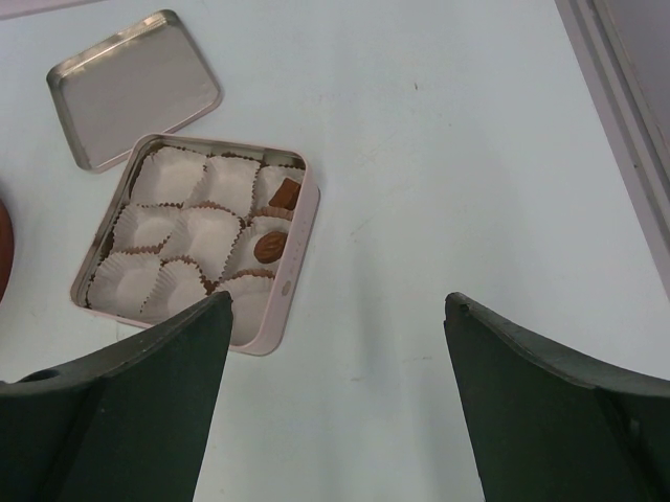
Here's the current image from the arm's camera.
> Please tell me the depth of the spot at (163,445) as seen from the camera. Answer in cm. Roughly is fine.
9
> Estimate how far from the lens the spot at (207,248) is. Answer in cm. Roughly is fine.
39
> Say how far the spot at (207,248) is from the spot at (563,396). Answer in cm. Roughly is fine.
36
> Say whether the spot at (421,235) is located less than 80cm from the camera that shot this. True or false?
True
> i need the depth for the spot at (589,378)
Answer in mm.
72
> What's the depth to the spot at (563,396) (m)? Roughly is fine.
0.07
